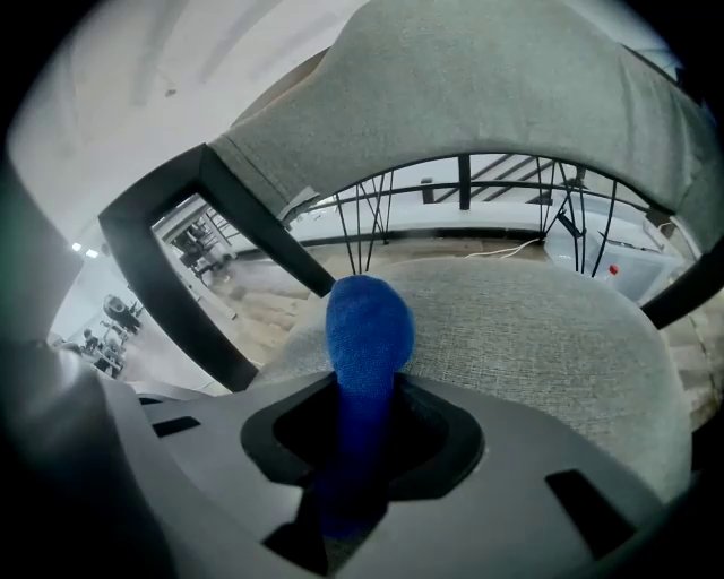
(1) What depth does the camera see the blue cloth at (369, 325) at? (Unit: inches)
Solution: Its depth is about 4.0 in.
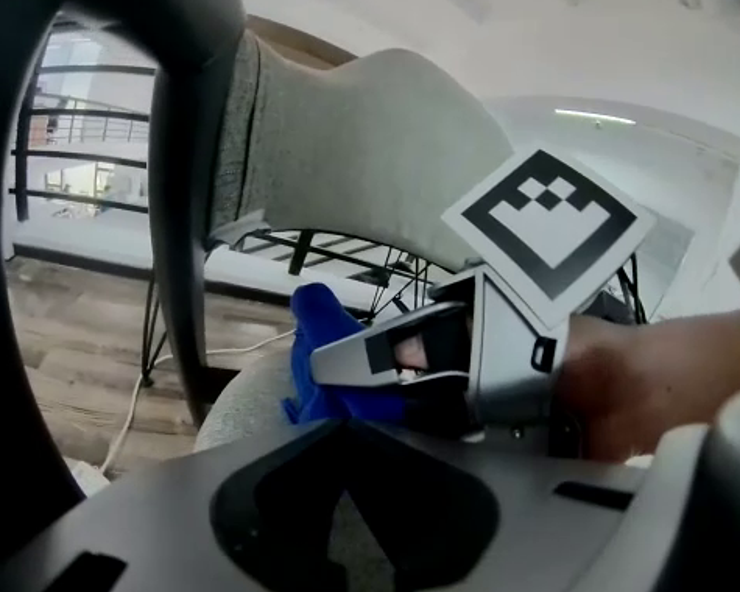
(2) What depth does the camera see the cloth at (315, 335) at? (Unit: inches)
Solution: Its depth is about 6.2 in.
